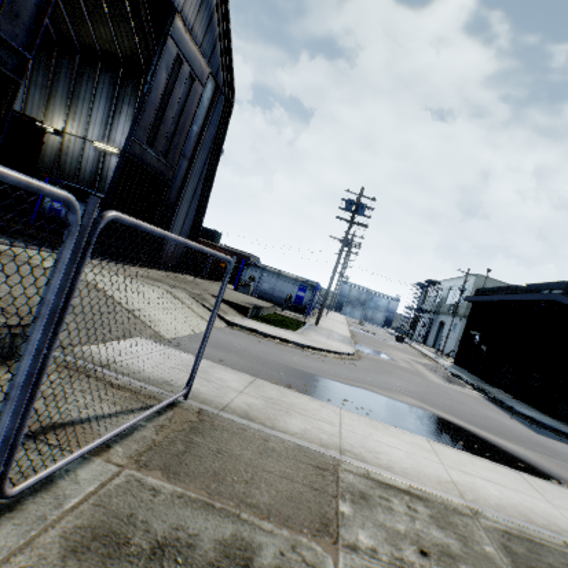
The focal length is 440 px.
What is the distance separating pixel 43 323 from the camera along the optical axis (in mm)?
2801

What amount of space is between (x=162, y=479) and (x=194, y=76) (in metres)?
20.6

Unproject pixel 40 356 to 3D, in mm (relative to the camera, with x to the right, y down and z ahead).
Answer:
(-1503, 450, 2888)

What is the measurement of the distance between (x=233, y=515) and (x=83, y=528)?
1251 mm

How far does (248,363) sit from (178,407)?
5.34 m

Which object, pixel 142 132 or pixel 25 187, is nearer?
pixel 25 187

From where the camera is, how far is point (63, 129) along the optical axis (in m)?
28.5

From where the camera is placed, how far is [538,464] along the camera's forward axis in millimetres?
10734

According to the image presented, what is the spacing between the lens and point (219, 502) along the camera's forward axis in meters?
4.12

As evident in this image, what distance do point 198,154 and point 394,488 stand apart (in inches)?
882

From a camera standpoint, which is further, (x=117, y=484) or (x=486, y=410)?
(x=486, y=410)

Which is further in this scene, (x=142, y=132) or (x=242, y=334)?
(x=142, y=132)

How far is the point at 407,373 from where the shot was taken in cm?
2119

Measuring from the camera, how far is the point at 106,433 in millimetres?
4359

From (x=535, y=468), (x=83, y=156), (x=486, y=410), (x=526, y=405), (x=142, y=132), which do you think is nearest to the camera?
(x=535, y=468)

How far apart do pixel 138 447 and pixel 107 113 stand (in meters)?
27.7

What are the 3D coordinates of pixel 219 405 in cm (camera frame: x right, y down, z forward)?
(-95, 183, 685)

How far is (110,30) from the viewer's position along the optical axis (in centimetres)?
2532

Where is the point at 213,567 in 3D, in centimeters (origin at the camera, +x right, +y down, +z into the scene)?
(-49, 202, 325)

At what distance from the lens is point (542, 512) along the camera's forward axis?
660cm

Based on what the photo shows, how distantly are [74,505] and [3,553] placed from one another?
0.66 meters

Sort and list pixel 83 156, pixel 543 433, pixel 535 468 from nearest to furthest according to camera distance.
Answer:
1. pixel 535 468
2. pixel 543 433
3. pixel 83 156

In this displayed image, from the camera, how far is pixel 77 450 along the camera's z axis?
3.90 metres
